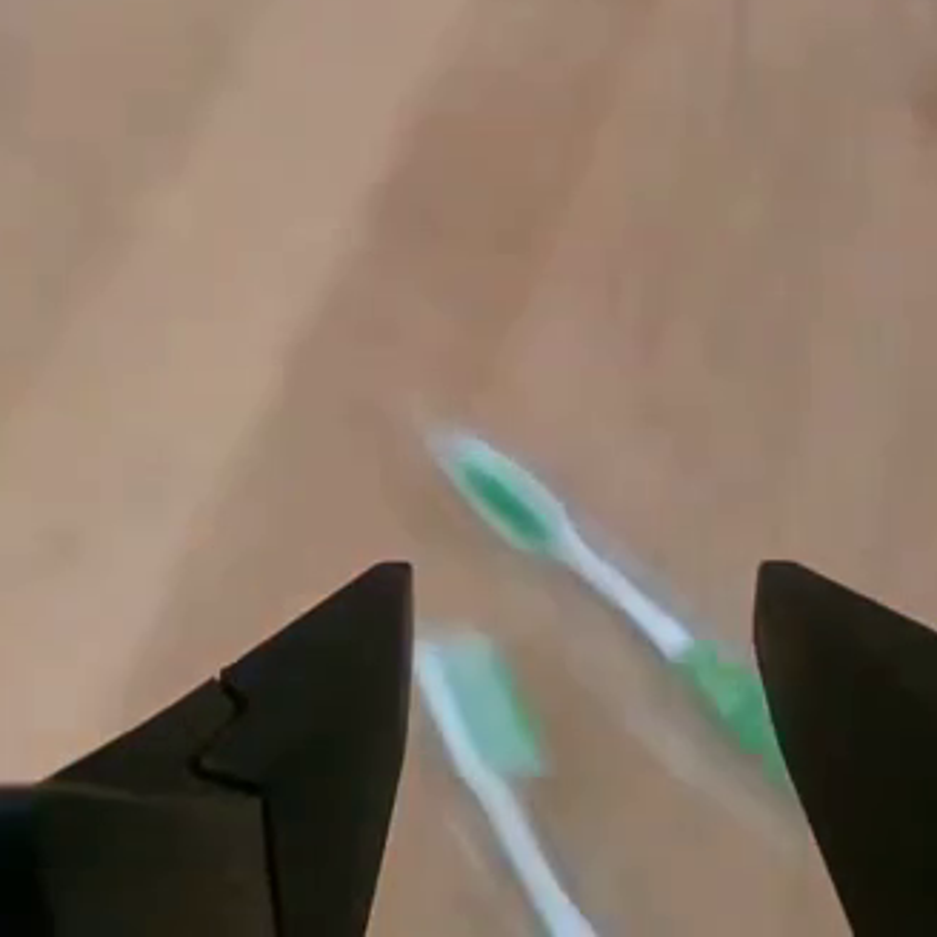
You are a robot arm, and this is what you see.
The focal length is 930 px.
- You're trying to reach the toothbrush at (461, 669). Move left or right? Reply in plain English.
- Relative to the end effector, the toothbrush at (461, 669) falls on the left.
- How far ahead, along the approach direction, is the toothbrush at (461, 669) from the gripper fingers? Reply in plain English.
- In the gripper's forward direction, the gap from the tips to the toothbrush at (461, 669) measures 6.8 centimetres.
